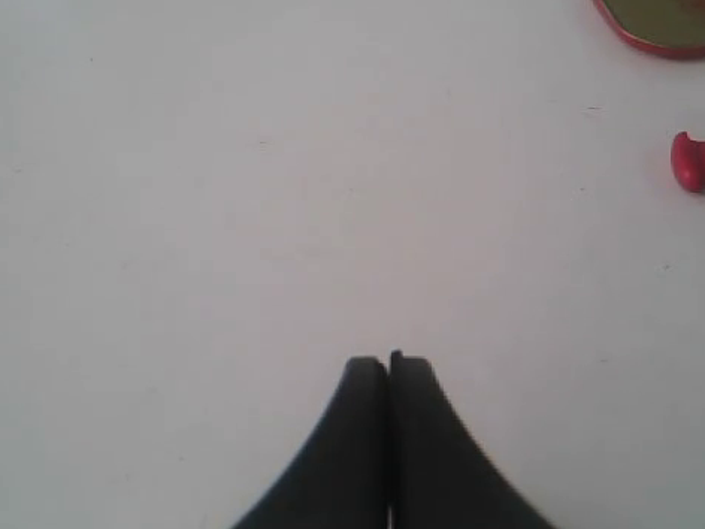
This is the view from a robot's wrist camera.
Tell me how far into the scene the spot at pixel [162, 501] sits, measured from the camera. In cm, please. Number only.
21.9

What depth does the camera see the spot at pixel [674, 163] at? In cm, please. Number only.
27.4

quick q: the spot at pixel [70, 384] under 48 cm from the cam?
yes

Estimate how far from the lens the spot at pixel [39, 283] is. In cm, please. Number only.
27.3

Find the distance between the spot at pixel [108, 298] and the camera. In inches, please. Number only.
10.5

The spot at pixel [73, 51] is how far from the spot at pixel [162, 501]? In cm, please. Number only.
23.9

